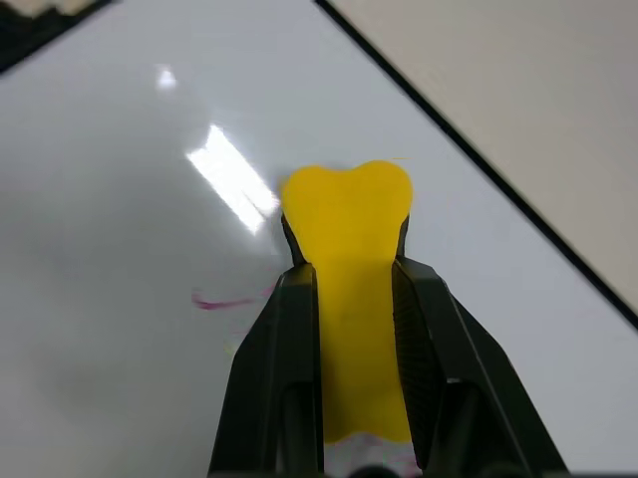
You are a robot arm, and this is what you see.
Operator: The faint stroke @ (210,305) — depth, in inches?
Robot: It's roughly 4.4 inches from the lens.
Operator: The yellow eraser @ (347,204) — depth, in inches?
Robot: It's roughly 4.1 inches from the lens.
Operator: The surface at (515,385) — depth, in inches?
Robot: It's roughly 2.5 inches from the lens.
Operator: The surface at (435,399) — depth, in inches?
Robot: It's roughly 2.5 inches from the lens.
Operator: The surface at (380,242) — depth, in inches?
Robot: It's roughly 3.9 inches from the lens.
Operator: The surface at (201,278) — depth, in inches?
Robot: It's roughly 4.4 inches from the lens.
